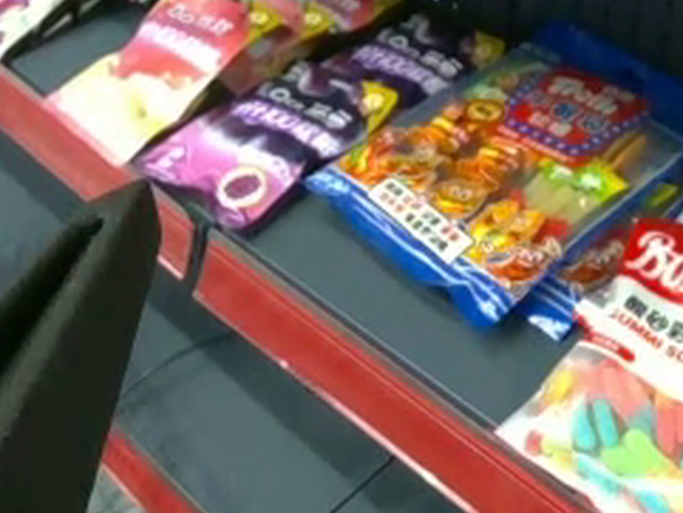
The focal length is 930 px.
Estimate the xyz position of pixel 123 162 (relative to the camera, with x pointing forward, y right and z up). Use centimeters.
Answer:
(64.8, -14.3, 6.2)

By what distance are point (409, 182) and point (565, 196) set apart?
3.61 inches

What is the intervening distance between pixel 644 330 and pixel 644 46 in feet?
0.836

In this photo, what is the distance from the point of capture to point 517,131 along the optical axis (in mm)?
573

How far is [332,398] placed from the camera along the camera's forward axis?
0.527m

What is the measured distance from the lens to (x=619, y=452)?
430 mm

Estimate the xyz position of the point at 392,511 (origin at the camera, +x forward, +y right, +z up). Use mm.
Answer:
(885, 53, -242)

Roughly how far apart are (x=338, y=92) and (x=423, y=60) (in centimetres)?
6.8

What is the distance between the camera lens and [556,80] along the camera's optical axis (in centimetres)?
60.6

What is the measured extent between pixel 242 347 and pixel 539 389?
1.979 ft

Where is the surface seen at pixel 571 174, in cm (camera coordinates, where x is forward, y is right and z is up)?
(54.2, 13.8, 4.8)

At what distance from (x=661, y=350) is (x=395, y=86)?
290 mm

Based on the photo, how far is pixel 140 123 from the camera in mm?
664

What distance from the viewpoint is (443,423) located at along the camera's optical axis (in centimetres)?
47.6

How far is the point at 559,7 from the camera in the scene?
0.661 m

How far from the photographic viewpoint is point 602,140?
56.0 centimetres

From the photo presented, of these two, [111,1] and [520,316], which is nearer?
[520,316]

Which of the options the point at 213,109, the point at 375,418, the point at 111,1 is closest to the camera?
the point at 375,418

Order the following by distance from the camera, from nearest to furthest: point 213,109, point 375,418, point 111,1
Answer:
point 375,418 → point 213,109 → point 111,1

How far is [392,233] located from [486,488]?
152mm

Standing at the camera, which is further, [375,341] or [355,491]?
[355,491]

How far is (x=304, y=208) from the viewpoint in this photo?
1.938 ft

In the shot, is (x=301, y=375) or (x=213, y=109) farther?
(x=213, y=109)
